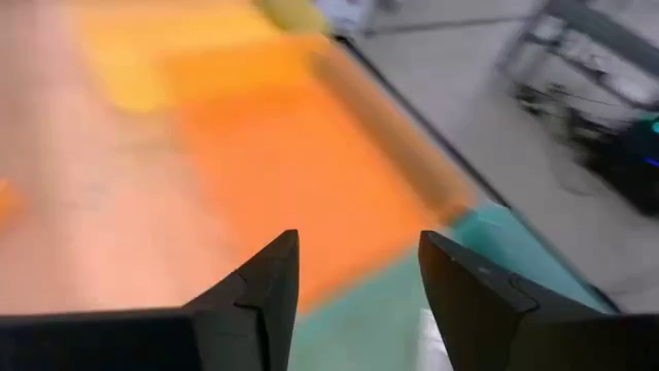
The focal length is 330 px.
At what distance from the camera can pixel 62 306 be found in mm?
225

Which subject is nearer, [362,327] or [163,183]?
[362,327]

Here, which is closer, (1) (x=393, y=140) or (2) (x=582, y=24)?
(1) (x=393, y=140)

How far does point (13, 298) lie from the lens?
222 millimetres

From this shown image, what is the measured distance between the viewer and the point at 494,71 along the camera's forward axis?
2.287 metres

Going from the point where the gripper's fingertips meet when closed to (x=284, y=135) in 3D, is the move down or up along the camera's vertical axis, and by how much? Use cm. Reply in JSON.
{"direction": "up", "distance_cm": 7.5}

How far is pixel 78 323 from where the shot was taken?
0.115ft

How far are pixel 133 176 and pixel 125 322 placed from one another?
0.302 meters

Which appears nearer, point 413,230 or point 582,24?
point 413,230

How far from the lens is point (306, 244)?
0.961 ft

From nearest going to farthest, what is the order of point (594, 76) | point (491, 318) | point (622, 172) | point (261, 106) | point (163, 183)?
point (491, 318) → point (163, 183) → point (261, 106) → point (622, 172) → point (594, 76)

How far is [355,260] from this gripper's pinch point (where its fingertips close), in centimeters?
19.1

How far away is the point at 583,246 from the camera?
1504 mm

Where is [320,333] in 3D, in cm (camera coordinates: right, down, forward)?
(-0.8, 11.0, 25.0)

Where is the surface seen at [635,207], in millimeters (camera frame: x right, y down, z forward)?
(1617, 109, 1754)

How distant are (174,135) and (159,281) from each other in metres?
0.150

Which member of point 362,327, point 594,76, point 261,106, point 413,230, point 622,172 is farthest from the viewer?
point 594,76

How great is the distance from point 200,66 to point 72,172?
0.146 metres

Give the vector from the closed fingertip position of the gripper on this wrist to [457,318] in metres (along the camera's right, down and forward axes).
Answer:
(0.020, 0.014, -0.028)

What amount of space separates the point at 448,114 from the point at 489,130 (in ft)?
0.819

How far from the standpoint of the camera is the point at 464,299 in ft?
0.253

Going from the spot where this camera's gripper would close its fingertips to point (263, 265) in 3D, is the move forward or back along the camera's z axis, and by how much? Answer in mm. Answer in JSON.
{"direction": "back", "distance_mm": 31}

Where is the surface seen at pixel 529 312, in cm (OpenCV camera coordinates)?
(3.5, 2.2, 5.8)

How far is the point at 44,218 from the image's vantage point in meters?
0.256

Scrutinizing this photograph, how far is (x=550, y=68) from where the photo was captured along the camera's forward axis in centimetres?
223.8

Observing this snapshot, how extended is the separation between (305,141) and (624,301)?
1.683m

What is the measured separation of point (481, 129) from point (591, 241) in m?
0.757
